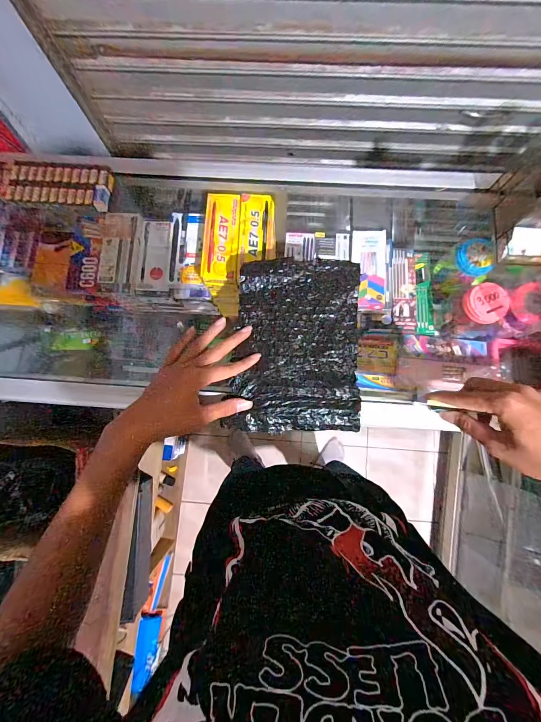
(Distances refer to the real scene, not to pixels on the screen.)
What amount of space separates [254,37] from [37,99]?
0.64 meters

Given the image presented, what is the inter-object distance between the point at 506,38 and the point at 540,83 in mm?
138

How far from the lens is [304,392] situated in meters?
0.41

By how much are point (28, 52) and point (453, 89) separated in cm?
99.7

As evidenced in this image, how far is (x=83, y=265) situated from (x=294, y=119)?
24.05 inches

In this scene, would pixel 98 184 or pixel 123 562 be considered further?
pixel 123 562

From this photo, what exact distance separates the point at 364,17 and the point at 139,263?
0.60 meters

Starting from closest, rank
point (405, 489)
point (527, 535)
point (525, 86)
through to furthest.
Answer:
point (525, 86) → point (527, 535) → point (405, 489)

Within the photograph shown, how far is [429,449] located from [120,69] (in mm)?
1596

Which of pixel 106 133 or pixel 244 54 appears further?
pixel 106 133

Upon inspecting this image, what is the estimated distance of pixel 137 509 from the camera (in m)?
0.93

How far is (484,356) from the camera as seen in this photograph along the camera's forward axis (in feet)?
1.99

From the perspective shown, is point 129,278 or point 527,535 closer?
point 129,278

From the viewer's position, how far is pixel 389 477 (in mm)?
1361

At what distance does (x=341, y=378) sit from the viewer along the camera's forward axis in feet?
1.34

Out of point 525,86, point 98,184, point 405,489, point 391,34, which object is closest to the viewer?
point 98,184

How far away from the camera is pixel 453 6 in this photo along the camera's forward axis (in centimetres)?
52.6

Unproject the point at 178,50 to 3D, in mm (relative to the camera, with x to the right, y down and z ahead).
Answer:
(-181, -614, 617)

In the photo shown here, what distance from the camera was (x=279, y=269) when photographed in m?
0.43

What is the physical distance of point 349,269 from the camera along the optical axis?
433 mm

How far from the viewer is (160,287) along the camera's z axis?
1.947 ft

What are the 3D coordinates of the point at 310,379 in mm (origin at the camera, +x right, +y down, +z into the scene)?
(53, 25, 413)

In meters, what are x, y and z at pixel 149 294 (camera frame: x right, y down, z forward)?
(-0.234, -0.128, 0.604)
